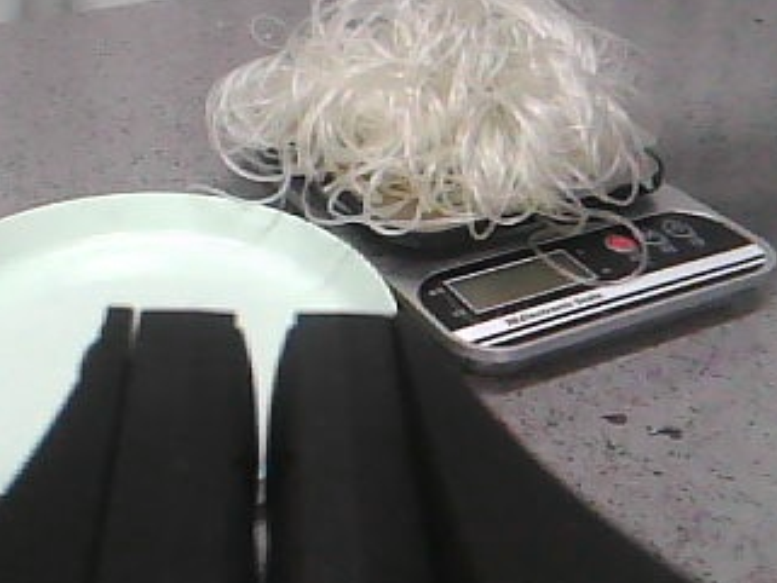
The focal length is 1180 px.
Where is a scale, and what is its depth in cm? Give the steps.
Location: (495, 296)
Edge pixels: (400, 302), (772, 255)
Span in the image = √((772 − 400)² + (302 − 255)²) = 375 px
True span ≈ 14.8 cm
Distance = focal length × true span ÷ span in the image = 1180 × 14.8 ÷ 375 = 46.6 cm
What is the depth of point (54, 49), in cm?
72.2
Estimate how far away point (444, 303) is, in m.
0.43
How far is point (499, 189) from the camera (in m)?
0.45
